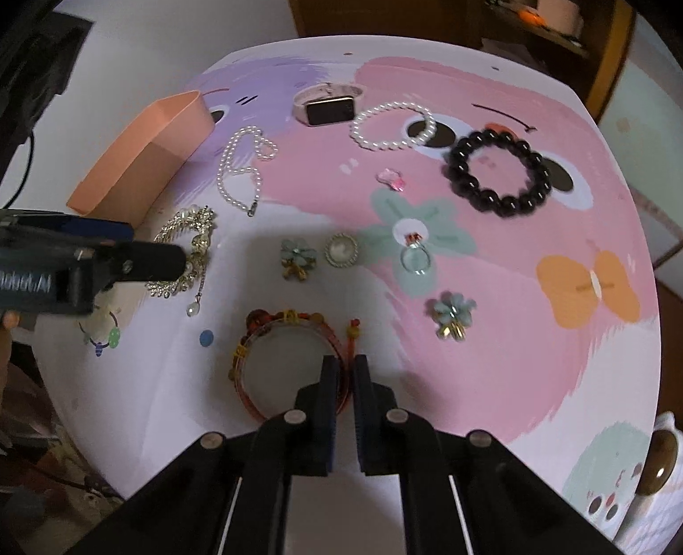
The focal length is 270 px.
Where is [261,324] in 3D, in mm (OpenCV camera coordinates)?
(-43, 25, 140)

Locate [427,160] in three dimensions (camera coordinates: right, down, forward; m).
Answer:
(0.063, -0.086, 0.179)

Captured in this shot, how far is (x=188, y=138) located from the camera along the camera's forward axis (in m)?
0.214

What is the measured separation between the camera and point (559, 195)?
15.6 centimetres

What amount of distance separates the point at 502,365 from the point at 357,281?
0.299 feet

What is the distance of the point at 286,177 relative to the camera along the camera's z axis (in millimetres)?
188

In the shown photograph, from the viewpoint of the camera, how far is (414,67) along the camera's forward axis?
0.255 m

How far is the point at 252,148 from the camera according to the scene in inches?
8.33

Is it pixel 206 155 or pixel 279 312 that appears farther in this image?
pixel 206 155

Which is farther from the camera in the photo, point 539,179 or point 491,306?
point 539,179

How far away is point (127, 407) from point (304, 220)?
7.28 inches

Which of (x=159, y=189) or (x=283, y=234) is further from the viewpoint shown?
(x=159, y=189)

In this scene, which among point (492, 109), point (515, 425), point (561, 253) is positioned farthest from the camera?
point (492, 109)

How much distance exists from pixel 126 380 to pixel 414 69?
1.387 feet

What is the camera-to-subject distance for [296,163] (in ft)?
0.634

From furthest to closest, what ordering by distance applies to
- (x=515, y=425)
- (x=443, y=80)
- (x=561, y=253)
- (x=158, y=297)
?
(x=443, y=80)
(x=158, y=297)
(x=561, y=253)
(x=515, y=425)

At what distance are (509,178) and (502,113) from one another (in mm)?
106

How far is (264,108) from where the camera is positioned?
0.242 metres

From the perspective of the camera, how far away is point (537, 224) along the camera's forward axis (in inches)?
5.83

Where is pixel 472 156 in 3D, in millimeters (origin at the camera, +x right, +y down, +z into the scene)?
(100, -95, 178)

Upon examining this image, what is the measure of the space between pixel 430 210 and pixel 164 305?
0.189m

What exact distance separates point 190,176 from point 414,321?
227mm

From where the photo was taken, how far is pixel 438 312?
0.414ft
